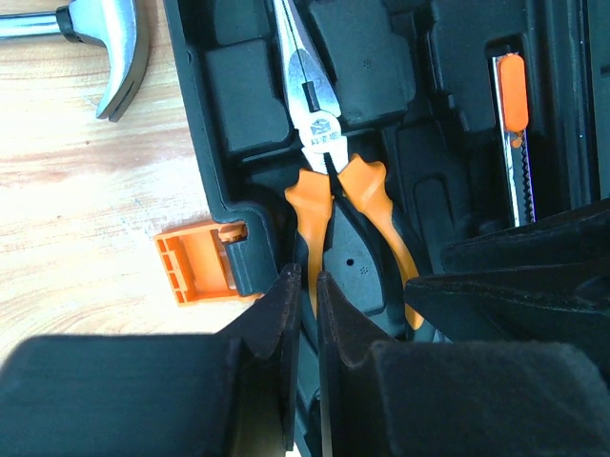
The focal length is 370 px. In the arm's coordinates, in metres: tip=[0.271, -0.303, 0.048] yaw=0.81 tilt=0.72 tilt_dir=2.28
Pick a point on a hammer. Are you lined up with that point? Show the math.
Hammer: pixel (111, 24)
Going straight down, the gripper lands at: (303, 258)
Gap right in the picture: about -0.077 m
Gap up in the picture: about 0.097 m
Picture right, in the arm's axes = (cos(yaw), sin(yaw)) = (cos(0.81), sin(0.81)) = (0.689, 0.724)
Picture up, in the arm's axes = (-sin(yaw), cos(yaw)) = (-0.724, 0.689)
Move = gap right * picture right + gap up * picture up = -0.077 * (0.689, 0.724) + 0.097 * (-0.724, 0.689) = (-0.123, 0.011) m
New position = tip + move = (0.271, -0.303) + (-0.123, 0.011) = (0.148, -0.292) m
Length of the move = sqrt((-0.123)^2 + 0.011^2) = 0.123 m
Lined up (within 0.02 m)? 0.123 >= 0.02, so no
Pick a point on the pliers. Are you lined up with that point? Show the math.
Pliers: pixel (315, 109)
Going straight down, the gripper lands at: (303, 258)
Gap right in the picture: about 0.001 m
Gap up in the picture: about 0.064 m
Picture right, in the arm's axes = (cos(yaw), sin(yaw)) = (cos(0.81), sin(0.81)) = (0.689, 0.724)
Picture up, in the arm's axes = (-sin(yaw), cos(yaw)) = (-0.724, 0.689)
Move = gap right * picture right + gap up * picture up = 0.001 * (0.689, 0.724) + 0.064 * (-0.724, 0.689) = (-0.046, 0.045) m
New position = tip + move = (0.271, -0.303) + (-0.046, 0.045) = (0.225, -0.258) m
Length of the move = sqrt((-0.046)^2 + 0.045^2) = 0.064 m
Lined up (within 0.02 m)? 0.064 >= 0.02, so no
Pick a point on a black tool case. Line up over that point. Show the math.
Black tool case: pixel (407, 64)
Going straight down, the gripper lands at: (303, 258)
Gap right in the picture: about 0.037 m
Gap up in the picture: about 0.084 m
Picture right, in the arm's axes = (cos(yaw), sin(yaw)) = (cos(0.81), sin(0.81)) = (0.689, 0.724)
Picture up, in the arm's axes = (-sin(yaw), cos(yaw)) = (-0.724, 0.689)
Move = gap right * picture right + gap up * picture up = 0.037 * (0.689, 0.724) + 0.084 * (-0.724, 0.689) = (-0.035, 0.085) m
New position = tip + move = (0.271, -0.303) + (-0.035, 0.085) = (0.236, -0.218) m
Length of the move = sqrt((-0.035)^2 + 0.085^2) = 0.092 m
Already lined up (within 0.02 m)? 0.092 >= 0.02, so no
